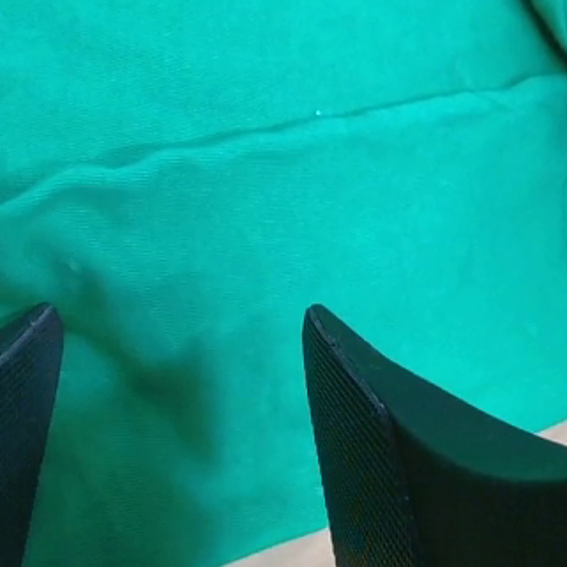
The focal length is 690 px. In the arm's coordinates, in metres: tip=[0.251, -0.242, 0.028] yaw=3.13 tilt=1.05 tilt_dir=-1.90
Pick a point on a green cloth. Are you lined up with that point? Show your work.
Green cloth: pixel (179, 76)
Going straight down, the gripper lands at: (154, 322)
Offset right in the image ≈ 0.005 m
Offset up in the image ≈ 0.058 m
Image right, in the arm's axes = (cos(yaw), sin(yaw)) = (cos(3.13), sin(3.13)) = (-1.000, 0.012)
Image up, in the arm's axes = (-sin(yaw), cos(yaw)) = (-0.012, -1.000)
Move = offset right × image right + offset up × image up = 0.005 × (-1.000, 0.012) + 0.058 × (-0.012, -1.000) = (-0.006, -0.058) m
New position = tip + move = (0.251, -0.242) + (-0.006, -0.058) = (0.245, -0.300) m
Length of the move = √((-0.006)² + (-0.058)²) = 0.058 m
Lined up (within 0.02 m)? 0.058 ≥ 0.02, so no
